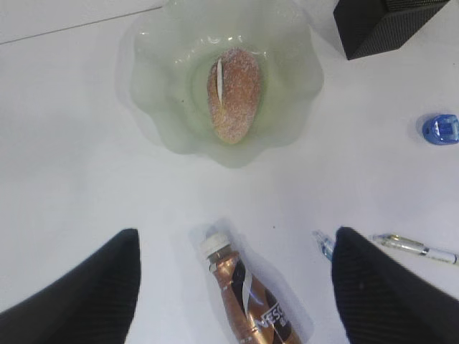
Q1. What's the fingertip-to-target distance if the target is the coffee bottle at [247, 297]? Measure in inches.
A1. 10.6 in

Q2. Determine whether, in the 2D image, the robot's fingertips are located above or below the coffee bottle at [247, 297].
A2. above

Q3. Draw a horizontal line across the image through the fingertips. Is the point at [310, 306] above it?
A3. no

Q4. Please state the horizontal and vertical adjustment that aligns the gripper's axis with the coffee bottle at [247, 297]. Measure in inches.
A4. right 0.6 in; down 7.5 in

